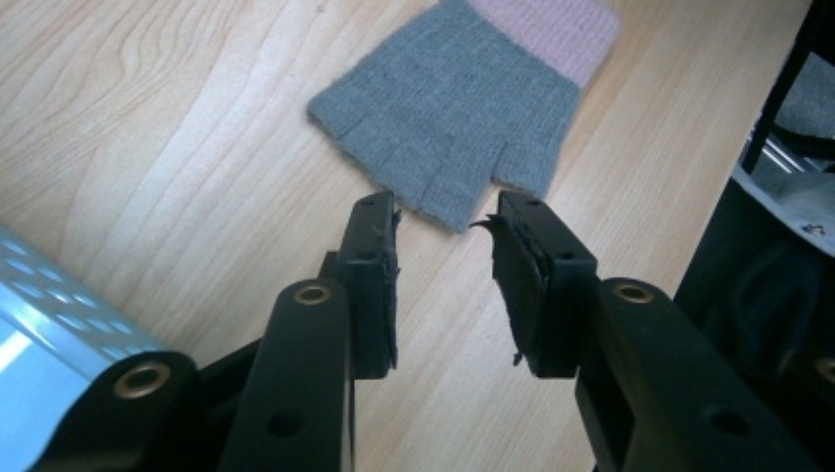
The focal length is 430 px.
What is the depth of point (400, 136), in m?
0.200
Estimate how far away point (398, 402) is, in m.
0.183
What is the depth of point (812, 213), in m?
0.286
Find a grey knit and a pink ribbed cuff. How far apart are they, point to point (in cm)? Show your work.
Grey knit: pixel (449, 105), depth ≈ 20.7 cm
Pink ribbed cuff: pixel (564, 30), depth ≈ 22.3 cm
Gap across the image ≈ 7.6 cm
Depth gap = 22.3 - 20.7 = 1.6 cm
Straight-line distance = √(gap across the image² + depth gap²) = √(7.6² + 1.6²) = 7.8 cm
